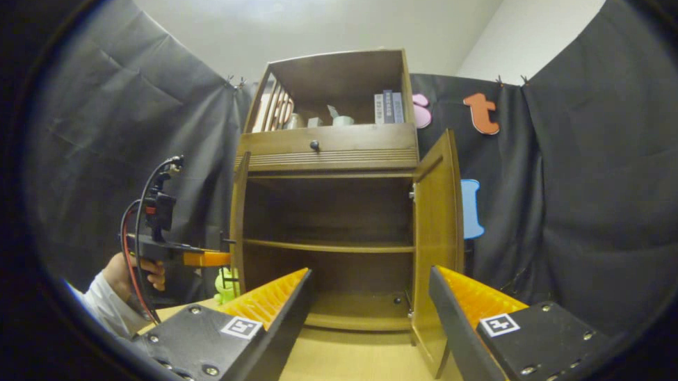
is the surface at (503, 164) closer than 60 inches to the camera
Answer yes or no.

Yes.

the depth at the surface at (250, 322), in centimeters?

Around 7.6 centimeters.

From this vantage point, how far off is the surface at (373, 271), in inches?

Around 27.6 inches.

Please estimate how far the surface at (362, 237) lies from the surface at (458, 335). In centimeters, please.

Around 64.9 centimeters.

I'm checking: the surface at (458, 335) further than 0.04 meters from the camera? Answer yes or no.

Yes.

